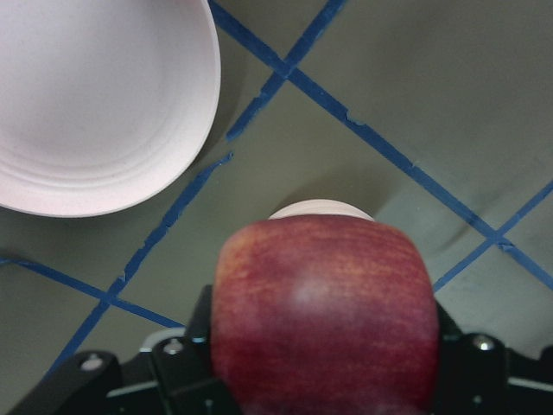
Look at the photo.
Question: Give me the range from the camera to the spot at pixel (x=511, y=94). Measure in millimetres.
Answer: 294mm

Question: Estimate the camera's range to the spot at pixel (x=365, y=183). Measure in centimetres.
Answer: 31.6cm

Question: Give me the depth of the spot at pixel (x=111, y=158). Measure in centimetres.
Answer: 27.2cm

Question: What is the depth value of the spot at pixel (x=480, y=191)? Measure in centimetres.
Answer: 33.3cm

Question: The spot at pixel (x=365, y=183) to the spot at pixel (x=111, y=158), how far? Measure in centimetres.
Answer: 18.5cm

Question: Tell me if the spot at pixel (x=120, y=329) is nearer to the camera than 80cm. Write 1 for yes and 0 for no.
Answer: 1

